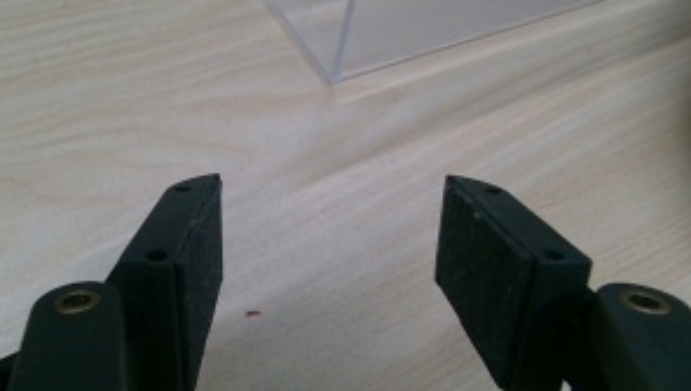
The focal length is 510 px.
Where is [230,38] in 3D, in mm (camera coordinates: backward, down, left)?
(-176, -55, 40)

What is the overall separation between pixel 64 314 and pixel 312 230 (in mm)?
80

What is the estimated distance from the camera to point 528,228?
8.4 centimetres

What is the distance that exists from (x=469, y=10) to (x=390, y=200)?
7.7cm

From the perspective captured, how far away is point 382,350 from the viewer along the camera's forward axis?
0.125m

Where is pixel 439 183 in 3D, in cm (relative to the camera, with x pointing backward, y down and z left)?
(-15.8, -0.3, -2.8)

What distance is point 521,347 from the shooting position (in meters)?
0.079

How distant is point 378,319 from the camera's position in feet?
0.423

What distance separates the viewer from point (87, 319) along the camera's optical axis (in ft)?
0.210

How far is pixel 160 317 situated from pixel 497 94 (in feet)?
0.486

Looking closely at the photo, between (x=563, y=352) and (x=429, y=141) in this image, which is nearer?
(x=563, y=352)

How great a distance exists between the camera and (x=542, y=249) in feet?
0.254

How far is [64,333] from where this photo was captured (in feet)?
0.200

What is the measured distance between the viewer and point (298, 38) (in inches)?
7.18

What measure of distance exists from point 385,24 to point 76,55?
3.92 inches

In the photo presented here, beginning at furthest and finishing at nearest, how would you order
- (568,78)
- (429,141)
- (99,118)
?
(568,78)
(429,141)
(99,118)

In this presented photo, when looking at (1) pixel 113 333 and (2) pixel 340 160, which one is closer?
(1) pixel 113 333

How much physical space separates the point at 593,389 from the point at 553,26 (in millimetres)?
179

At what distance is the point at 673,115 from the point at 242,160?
6.21 inches

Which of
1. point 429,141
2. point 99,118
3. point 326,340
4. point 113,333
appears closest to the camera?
point 113,333

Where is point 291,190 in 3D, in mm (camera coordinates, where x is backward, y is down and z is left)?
(-145, -1, 16)

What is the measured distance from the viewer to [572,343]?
77 millimetres
